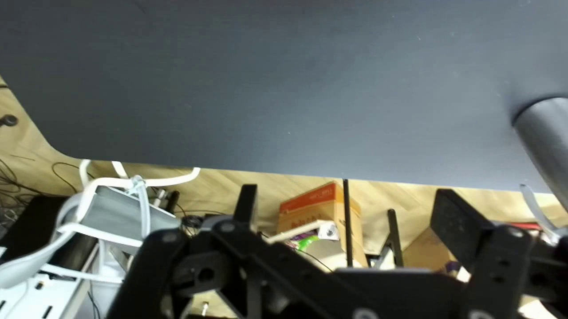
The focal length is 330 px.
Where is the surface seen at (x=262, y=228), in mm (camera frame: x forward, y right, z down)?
(2348, -171, 489)

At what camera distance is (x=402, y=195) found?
191.9 centimetres

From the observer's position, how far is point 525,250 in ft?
0.338

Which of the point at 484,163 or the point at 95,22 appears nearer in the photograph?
the point at 95,22

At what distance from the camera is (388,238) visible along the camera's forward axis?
6.575 ft

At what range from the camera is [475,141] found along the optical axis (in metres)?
0.633

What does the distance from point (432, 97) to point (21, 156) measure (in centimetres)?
276.0

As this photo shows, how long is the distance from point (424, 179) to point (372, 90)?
25.9 centimetres

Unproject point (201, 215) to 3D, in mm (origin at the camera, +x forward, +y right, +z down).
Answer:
(2285, -593, 386)

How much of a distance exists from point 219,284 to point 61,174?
2.810m

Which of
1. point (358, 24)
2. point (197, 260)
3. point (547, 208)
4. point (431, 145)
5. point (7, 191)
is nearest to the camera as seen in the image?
point (197, 260)

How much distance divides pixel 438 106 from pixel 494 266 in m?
0.566

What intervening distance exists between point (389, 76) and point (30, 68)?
27.22 inches

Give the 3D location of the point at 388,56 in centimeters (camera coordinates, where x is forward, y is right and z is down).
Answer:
(54.5, 17.1, -17.6)

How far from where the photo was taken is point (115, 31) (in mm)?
570

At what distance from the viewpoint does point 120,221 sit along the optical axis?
1.452m

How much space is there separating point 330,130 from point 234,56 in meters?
0.239

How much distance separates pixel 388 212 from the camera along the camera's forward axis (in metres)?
2.039

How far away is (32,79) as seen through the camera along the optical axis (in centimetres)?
66.6

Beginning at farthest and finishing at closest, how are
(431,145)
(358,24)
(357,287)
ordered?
1. (431,145)
2. (358,24)
3. (357,287)

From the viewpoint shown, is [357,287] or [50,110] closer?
[357,287]

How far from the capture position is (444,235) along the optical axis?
14.9 centimetres

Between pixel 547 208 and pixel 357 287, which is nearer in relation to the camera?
pixel 357 287
